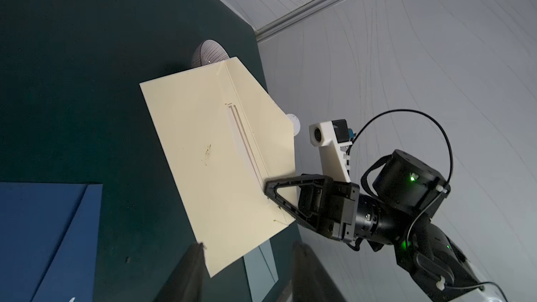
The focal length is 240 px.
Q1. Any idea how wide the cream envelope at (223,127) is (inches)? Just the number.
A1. 6.0

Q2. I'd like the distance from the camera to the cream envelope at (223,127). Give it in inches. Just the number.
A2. 11.3

